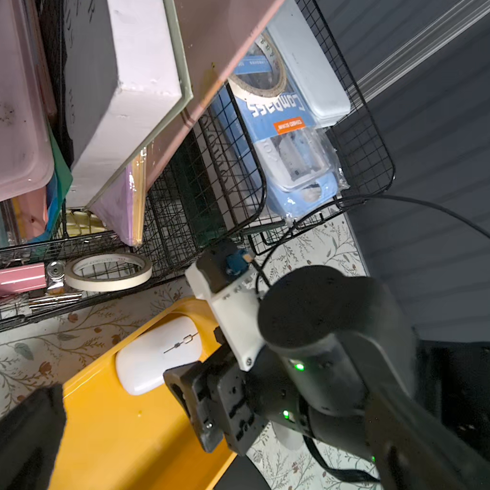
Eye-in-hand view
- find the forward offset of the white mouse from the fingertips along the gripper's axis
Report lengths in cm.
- Roughly 20.9 centimeters ahead of the tips.
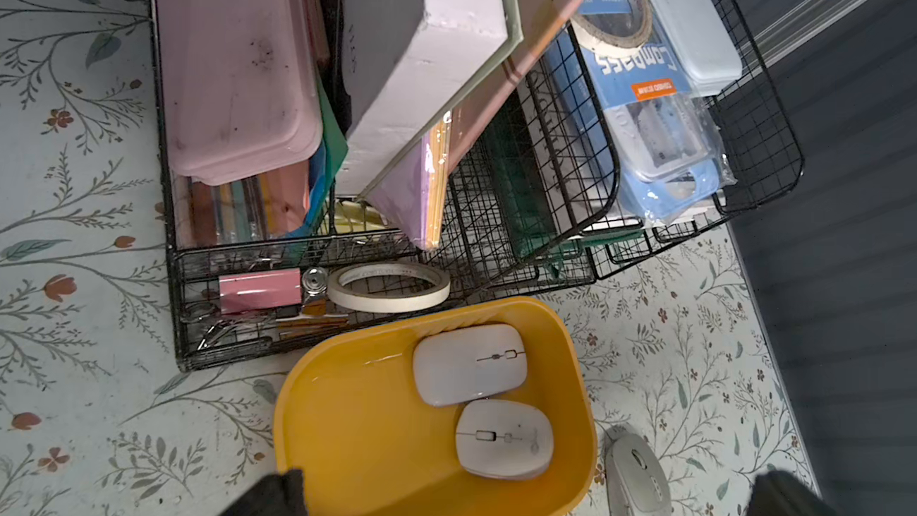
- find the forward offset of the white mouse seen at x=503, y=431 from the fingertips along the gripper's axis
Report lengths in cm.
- Roughly 22.0 centimeters ahead of the tips.
